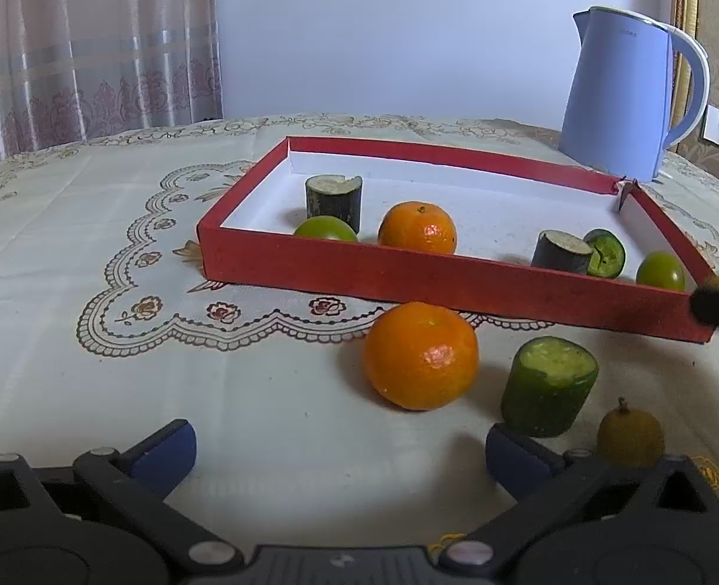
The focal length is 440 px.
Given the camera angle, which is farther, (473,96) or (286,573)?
(473,96)

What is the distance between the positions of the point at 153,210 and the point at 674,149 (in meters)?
1.087

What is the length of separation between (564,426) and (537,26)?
1104 mm

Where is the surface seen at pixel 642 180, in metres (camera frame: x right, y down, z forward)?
(0.383, -0.158, 0.498)

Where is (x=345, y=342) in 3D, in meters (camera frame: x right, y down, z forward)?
(-0.006, 0.023, 0.200)

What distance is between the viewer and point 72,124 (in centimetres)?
74.5

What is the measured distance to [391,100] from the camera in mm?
1107

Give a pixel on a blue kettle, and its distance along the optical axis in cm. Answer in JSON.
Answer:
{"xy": [626, 93], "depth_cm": 45.0}

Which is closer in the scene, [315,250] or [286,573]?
[286,573]

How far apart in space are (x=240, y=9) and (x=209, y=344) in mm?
1211

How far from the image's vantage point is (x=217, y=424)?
156 mm

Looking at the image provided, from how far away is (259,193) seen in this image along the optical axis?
0.997 feet

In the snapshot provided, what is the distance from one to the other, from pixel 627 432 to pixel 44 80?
104.0 cm

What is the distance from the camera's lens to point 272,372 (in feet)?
0.596

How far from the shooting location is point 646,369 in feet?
0.633

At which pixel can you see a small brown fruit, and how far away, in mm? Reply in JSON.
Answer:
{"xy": [630, 439], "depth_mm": 134}

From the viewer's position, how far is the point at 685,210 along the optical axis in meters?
0.427

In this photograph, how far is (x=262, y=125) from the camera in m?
0.542

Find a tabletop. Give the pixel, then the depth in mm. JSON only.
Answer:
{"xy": [29, 312], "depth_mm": 205}

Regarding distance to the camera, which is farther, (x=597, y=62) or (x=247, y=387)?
(x=597, y=62)
